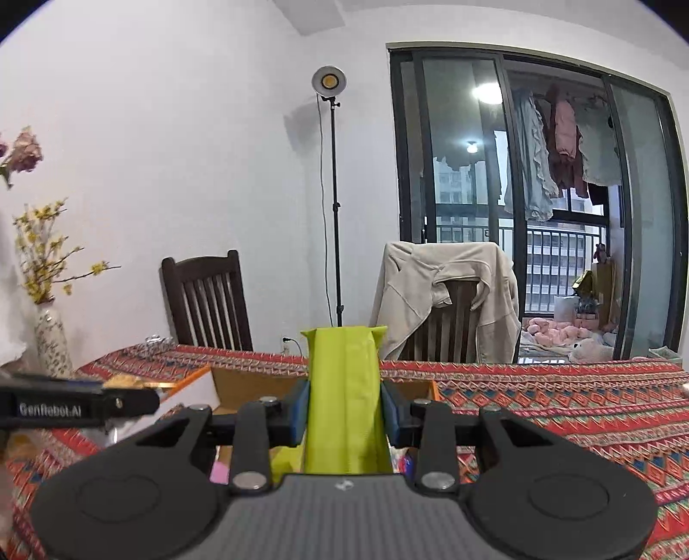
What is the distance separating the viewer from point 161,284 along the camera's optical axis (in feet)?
2.842

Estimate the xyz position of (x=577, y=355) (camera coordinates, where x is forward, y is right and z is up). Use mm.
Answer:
(2146, 1932, -365)

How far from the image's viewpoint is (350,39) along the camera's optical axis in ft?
5.195

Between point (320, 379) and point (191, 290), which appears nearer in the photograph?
point (320, 379)

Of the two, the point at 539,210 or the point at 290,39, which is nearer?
the point at 290,39

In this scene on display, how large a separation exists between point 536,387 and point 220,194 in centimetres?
121.1

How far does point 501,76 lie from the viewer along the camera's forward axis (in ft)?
4.925

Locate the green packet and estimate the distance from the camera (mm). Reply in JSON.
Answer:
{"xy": [344, 396], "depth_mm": 123}

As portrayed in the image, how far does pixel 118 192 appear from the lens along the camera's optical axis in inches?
26.32

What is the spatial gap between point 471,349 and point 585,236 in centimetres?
329.0

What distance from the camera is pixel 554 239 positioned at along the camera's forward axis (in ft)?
10.303

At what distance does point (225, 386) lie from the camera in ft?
1.495

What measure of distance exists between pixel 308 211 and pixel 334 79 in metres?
0.820

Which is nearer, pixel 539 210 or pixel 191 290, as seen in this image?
pixel 191 290

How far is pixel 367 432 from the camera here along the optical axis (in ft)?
0.359

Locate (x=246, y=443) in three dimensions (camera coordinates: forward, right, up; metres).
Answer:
(0.070, -0.024, -0.032)

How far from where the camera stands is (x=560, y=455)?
0.055 m

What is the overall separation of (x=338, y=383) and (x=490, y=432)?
0.069 m
